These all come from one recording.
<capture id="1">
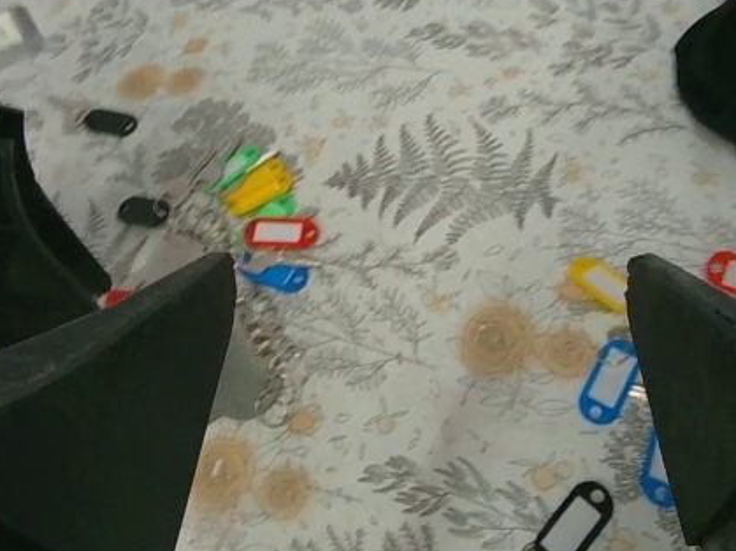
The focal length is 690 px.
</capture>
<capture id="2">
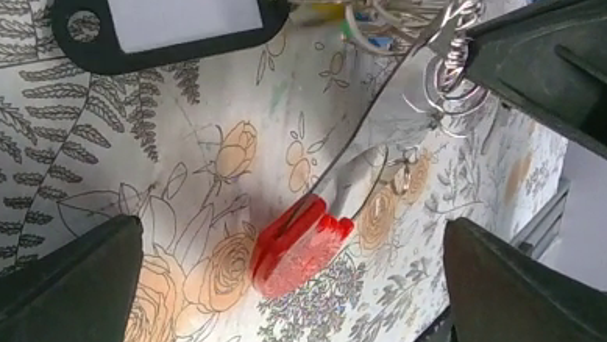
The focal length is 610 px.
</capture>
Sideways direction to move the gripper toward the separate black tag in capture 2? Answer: left
